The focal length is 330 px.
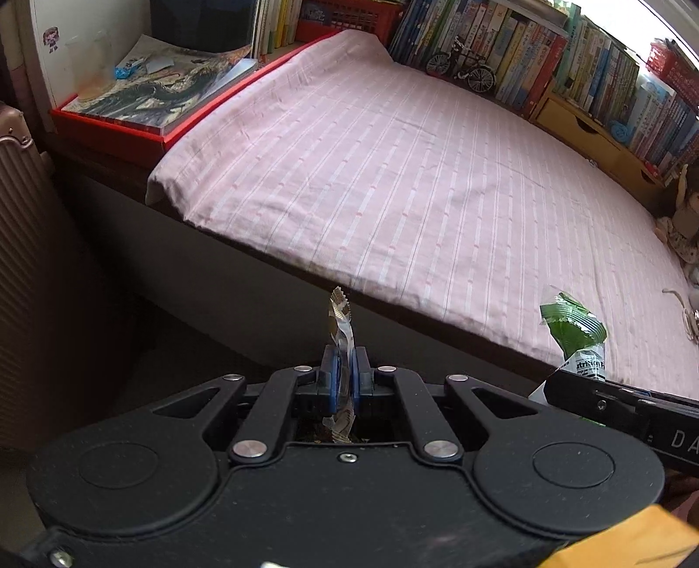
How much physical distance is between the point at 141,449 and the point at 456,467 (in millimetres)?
64

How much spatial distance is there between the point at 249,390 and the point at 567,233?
0.49 meters

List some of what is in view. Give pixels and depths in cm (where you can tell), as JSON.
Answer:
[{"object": "pink striped sheet", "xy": [415, 166], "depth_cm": 39.9}, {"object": "green bag", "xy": [574, 329], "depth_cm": 15.8}, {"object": "thin silver-brown snack wrapper", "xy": [341, 318]}]

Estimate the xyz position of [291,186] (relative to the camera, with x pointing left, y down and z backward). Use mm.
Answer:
(59, -96, -337)

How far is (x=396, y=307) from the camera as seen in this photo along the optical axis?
298mm

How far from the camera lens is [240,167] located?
0.34 meters

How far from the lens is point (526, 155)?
50.2cm

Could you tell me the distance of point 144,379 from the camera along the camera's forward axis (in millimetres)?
757

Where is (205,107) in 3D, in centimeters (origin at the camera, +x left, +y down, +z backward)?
(16.8, -20.1, -32.6)

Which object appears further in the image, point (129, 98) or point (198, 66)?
point (198, 66)

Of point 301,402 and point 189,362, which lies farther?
point 189,362

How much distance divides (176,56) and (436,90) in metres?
0.49

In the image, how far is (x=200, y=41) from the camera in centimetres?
39.2

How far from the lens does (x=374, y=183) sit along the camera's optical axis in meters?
0.36

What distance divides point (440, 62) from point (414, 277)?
1.864ft

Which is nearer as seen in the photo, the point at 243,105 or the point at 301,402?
the point at 301,402

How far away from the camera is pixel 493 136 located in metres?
0.50

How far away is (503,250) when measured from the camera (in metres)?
0.35
